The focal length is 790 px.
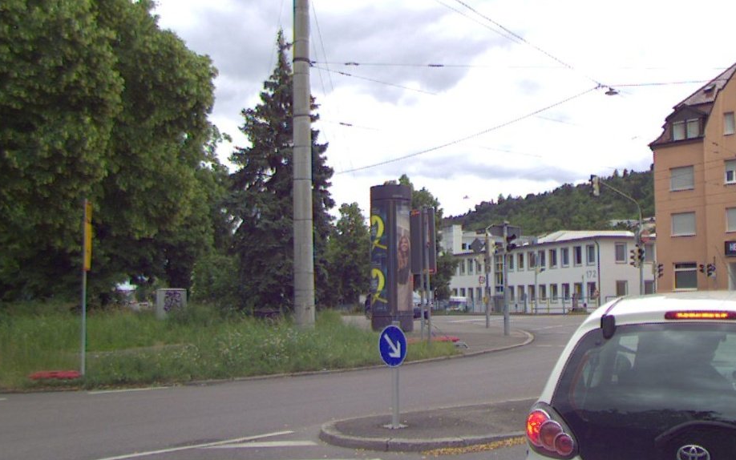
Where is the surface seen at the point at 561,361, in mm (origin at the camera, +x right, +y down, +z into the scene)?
(822, 535, 3269)

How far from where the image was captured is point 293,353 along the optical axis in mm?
16790

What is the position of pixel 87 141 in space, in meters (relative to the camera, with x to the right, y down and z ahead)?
(-5.63, -1.69, 16.55)

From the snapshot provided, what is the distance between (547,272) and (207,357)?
210 feet

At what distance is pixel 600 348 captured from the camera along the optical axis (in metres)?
3.65

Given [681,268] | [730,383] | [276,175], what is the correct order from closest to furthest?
[730,383] < [276,175] < [681,268]

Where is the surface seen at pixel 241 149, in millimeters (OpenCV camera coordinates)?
(-4977, -3046, 32208)

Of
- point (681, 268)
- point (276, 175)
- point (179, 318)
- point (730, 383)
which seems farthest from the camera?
point (681, 268)

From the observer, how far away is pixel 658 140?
56.2m

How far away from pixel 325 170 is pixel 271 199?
2.69 metres

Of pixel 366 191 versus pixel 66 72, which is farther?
pixel 366 191

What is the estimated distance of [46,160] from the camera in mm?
16249

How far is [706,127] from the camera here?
175 ft

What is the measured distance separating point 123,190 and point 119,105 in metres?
1.91

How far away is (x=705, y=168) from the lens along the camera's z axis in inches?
2102

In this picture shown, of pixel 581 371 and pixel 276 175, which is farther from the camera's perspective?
pixel 276 175

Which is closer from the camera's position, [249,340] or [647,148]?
[249,340]

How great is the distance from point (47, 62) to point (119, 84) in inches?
136

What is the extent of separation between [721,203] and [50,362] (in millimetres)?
47335

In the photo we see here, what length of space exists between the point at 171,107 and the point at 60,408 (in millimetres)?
9879

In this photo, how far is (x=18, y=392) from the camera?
13.5 metres

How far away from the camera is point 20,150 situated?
16.0 m

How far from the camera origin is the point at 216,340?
19.1 m
